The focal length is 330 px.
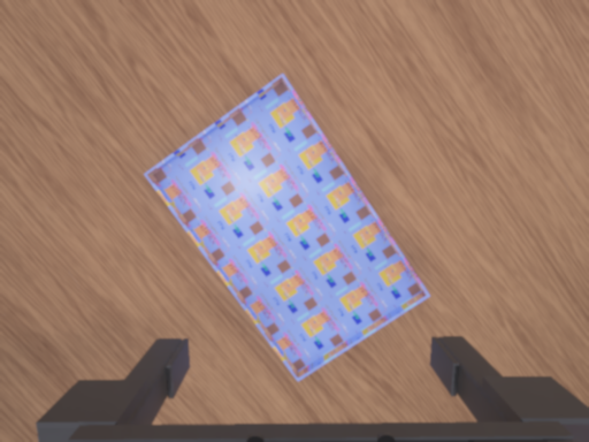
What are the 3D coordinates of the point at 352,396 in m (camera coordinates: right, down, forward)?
(0.071, 0.214, 0.402)

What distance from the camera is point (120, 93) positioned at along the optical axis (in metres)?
0.356

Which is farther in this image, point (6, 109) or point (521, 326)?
point (521, 326)

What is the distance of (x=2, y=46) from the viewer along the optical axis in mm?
349

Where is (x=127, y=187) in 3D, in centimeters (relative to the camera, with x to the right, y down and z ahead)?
(-18.7, -3.8, 36.9)

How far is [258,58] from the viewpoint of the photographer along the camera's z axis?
352 millimetres

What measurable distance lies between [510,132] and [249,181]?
0.961ft

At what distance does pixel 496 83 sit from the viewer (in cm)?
35.7

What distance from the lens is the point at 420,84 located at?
1.170 feet

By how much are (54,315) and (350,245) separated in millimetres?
355

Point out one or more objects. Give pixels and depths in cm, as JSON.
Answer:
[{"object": "tray", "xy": [288, 229], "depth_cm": 37.3}]

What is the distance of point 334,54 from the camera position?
0.352m

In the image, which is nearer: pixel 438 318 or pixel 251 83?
pixel 251 83

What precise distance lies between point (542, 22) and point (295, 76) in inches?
10.54

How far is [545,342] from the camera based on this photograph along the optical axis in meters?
0.395

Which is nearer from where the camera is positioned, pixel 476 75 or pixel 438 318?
pixel 476 75

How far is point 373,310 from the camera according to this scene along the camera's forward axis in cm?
38.5

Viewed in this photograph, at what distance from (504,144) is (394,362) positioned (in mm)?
280
